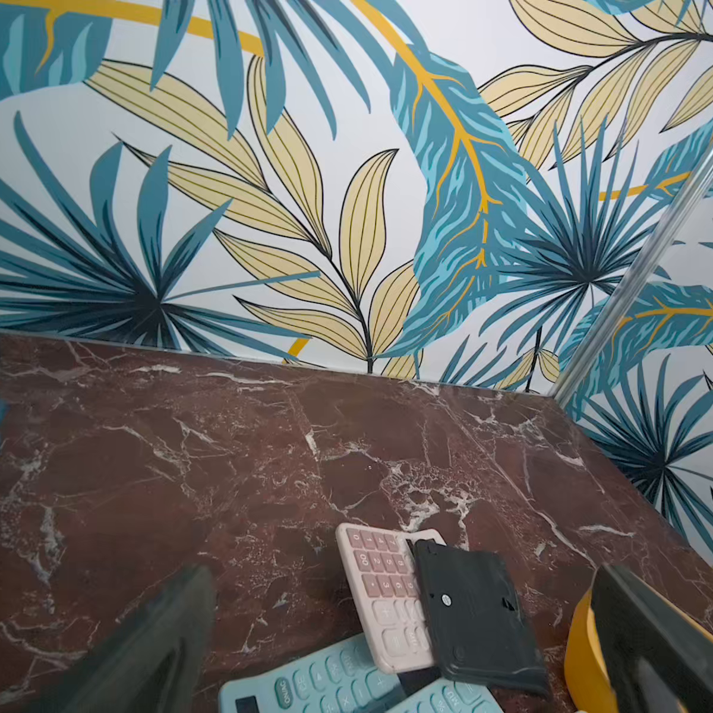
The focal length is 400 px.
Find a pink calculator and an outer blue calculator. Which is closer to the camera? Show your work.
Pink calculator: pixel (375, 551), depth ≈ 38.0 cm
Outer blue calculator: pixel (336, 681), depth ≈ 30.6 cm
Comparison: 30.6 < 38.0
Closer to the camera: outer blue calculator
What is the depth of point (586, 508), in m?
0.66
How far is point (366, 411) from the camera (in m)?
0.63
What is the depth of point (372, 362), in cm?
75.4
